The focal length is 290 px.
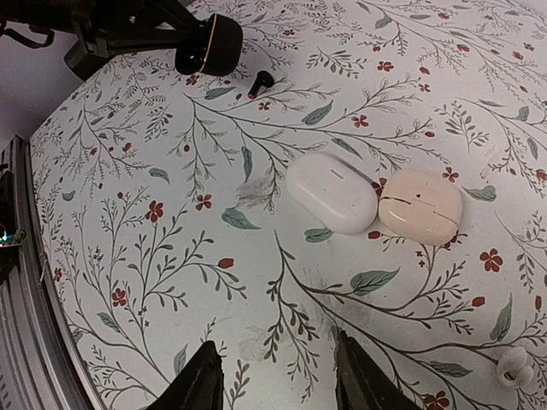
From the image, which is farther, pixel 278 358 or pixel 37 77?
pixel 37 77

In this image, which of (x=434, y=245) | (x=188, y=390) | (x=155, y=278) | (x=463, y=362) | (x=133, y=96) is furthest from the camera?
(x=133, y=96)

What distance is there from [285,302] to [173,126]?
0.200 metres

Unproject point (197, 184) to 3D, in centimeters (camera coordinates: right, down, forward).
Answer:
(-6.2, -1.5, 23.1)

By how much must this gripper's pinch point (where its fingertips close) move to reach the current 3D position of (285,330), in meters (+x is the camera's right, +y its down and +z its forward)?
(0.005, 0.025, 0.073)

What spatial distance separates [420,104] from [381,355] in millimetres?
197

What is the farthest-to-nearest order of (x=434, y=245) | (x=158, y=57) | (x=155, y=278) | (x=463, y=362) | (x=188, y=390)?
(x=158, y=57) > (x=155, y=278) > (x=434, y=245) > (x=463, y=362) > (x=188, y=390)

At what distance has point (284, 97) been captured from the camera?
25.3cm

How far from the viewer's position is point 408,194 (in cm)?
16.2

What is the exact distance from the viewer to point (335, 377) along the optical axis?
0.481 feet

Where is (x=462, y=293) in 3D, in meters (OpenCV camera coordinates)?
(0.116, 0.056, 0.149)

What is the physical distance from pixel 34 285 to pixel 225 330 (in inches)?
9.03

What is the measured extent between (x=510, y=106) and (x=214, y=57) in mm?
264

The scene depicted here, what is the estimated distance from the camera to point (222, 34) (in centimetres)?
19.8

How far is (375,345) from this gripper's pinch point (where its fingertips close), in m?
0.086

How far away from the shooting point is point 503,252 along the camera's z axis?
5.95 inches

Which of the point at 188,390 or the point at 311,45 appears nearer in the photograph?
the point at 188,390

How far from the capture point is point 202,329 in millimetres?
177

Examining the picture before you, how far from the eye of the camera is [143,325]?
7.33 inches

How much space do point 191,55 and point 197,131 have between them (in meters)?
0.073

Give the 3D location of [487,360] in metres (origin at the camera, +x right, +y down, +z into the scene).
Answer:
(0.129, 0.095, 0.126)

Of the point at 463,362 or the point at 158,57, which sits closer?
the point at 463,362

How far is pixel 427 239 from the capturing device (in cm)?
15.6

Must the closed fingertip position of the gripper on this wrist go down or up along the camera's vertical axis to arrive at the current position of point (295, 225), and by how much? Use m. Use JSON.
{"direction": "up", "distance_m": 0.037}

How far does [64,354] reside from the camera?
19.0 cm

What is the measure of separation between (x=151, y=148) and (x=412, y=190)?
23.2cm

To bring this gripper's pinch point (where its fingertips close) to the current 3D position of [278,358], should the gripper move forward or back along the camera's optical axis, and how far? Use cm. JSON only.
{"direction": "forward", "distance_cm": 6.6}
